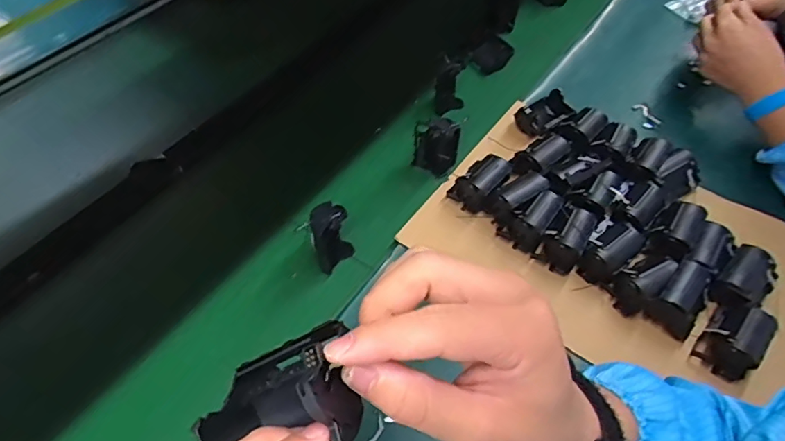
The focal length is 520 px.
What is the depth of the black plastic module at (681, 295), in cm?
52.3
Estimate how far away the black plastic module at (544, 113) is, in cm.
68.4
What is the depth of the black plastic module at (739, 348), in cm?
50.2
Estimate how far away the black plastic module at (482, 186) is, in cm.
61.6
